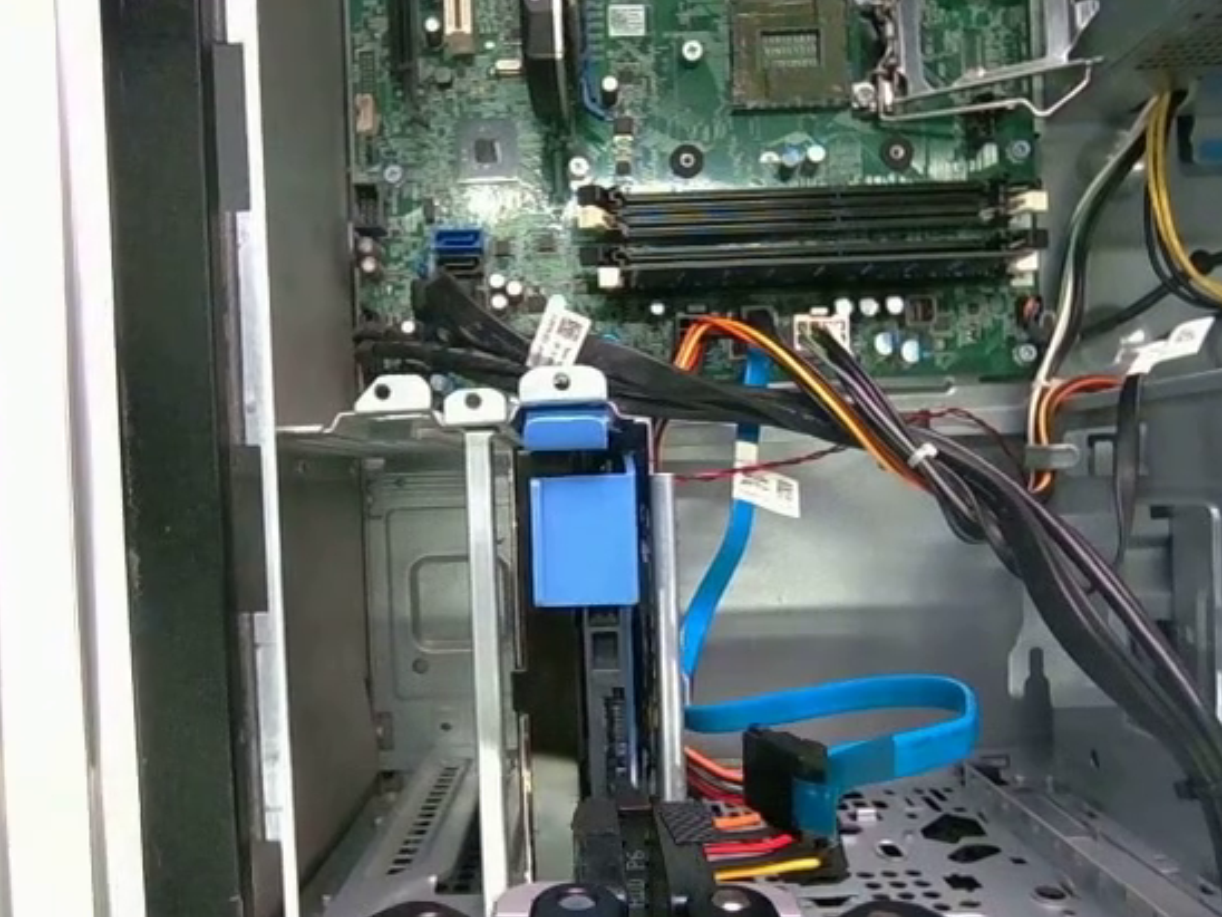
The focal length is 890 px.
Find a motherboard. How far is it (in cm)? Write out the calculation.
Pixel: (647, 143)
Edge pixels: (353, 167), (1038, 167)
Size in the image = 1038 − 353 = 685 px
Physical size ≈ 24.7 cm
Depth = focal length × physical size / size in the image = 890 × 24.7 / 685 = 32.1 cm
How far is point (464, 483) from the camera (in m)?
0.34
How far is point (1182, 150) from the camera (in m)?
0.33
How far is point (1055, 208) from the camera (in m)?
0.33
